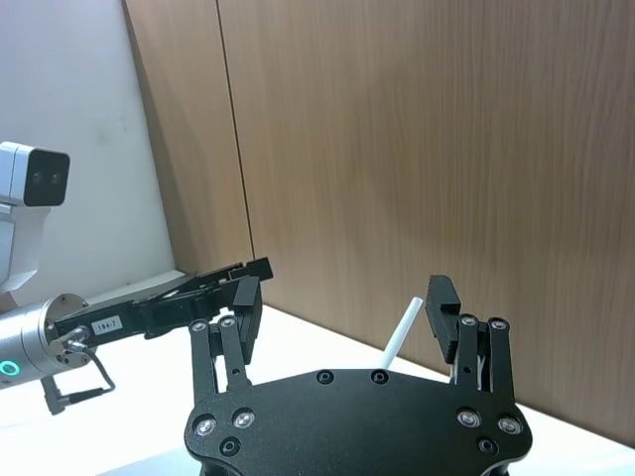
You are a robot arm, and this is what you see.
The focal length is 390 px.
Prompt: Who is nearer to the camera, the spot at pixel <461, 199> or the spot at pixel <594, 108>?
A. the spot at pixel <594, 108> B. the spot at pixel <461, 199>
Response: A

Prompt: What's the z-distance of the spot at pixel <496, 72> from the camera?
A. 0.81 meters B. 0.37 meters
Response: B

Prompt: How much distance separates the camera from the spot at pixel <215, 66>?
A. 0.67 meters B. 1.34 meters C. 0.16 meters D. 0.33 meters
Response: A

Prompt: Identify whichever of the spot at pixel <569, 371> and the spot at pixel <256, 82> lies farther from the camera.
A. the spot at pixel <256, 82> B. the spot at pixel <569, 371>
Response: A

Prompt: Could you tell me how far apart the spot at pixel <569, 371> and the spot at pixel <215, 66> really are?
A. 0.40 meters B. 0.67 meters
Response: B

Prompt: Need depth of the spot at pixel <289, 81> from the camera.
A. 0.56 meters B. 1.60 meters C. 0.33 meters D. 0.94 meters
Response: A

